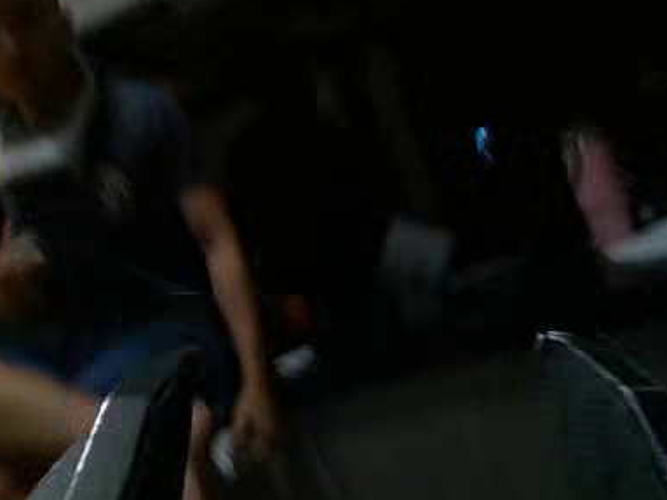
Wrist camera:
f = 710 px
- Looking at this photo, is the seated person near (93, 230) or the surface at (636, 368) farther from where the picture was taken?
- the seated person near (93, 230)
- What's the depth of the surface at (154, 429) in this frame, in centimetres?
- about 8.4 cm
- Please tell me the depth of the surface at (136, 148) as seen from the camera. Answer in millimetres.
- about 1115 mm
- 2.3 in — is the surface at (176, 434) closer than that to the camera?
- no
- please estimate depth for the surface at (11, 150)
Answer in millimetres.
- about 1096 mm
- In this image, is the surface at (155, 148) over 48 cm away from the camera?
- yes
